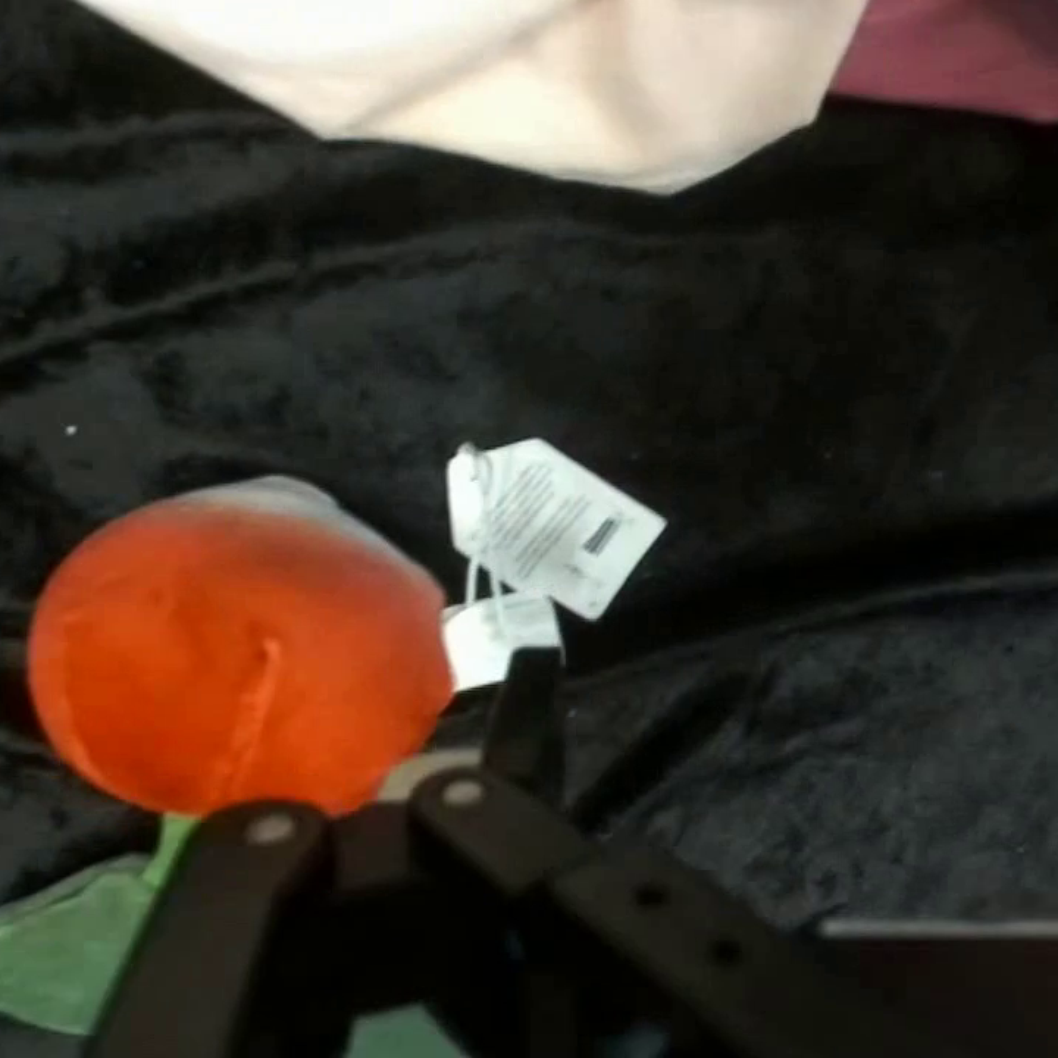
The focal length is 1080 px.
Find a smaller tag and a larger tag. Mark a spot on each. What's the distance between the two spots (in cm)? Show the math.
Smaller tag: pixel (481, 637), depth ≈ 25.6 cm
Larger tag: pixel (553, 526), depth ≈ 27.3 cm
Offset across the image ≈ 3.1 cm
Depth offset = 27.3 − 25.6 = 1.7 cm
Straight-line distance = √(offset across the image² + depth offset²) = √(3.1² + 1.7²) = 3.5 cm
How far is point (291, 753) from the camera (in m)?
0.219
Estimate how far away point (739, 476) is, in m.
0.276
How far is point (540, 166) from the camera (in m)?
0.236
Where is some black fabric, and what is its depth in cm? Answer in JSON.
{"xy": [90, 299], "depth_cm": 23.9}
